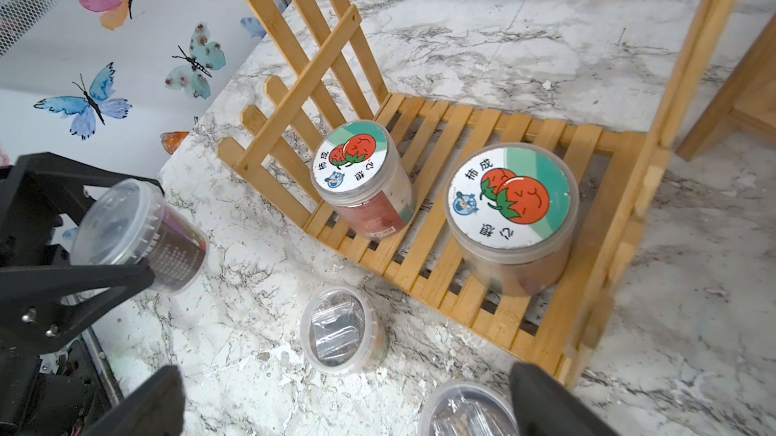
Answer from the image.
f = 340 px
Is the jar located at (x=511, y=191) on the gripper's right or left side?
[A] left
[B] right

[B]

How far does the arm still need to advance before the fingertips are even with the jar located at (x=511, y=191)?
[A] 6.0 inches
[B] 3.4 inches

[A]

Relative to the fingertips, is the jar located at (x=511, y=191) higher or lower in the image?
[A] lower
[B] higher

[B]

